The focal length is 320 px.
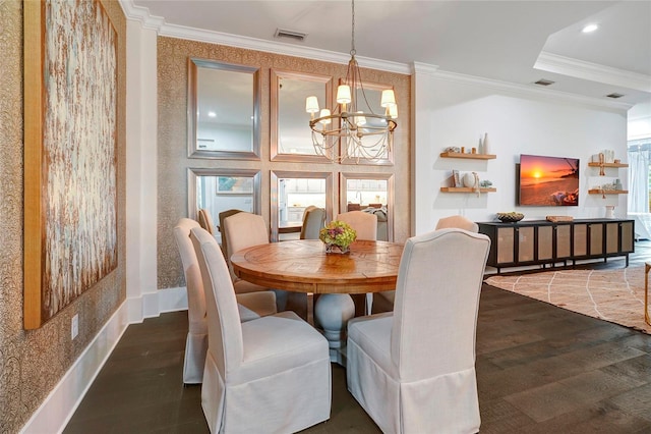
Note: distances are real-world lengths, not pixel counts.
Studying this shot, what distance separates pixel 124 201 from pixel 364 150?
9.42 ft

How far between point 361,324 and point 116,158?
2391 millimetres

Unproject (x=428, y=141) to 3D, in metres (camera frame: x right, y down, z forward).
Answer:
(1.45, -1.06, 4.54)

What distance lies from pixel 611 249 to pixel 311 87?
572 centimetres

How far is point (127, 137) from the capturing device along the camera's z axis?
3092mm

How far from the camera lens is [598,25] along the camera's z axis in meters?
3.77

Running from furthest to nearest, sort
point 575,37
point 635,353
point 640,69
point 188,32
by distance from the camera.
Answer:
point 640,69
point 575,37
point 188,32
point 635,353

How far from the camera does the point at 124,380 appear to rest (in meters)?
2.05

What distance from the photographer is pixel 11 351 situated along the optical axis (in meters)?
1.24

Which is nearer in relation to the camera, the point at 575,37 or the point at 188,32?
the point at 188,32

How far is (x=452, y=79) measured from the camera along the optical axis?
15.8 ft

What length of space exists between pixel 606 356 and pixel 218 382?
2.73 meters

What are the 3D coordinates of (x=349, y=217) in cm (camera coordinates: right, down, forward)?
(25, 1, 338)

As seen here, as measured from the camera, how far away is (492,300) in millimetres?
3713

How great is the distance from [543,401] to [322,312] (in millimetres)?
1369

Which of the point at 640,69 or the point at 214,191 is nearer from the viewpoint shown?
the point at 214,191

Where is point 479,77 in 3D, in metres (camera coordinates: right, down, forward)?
(2.35, -2.12, 4.95)

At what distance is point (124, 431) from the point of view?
1.59m

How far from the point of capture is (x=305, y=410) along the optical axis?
1.57m

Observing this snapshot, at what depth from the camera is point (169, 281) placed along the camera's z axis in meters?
3.42

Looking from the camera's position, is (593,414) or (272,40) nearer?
(593,414)

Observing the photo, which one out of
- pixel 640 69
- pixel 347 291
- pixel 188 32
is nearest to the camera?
pixel 347 291

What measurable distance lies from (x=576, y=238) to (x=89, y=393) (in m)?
6.43
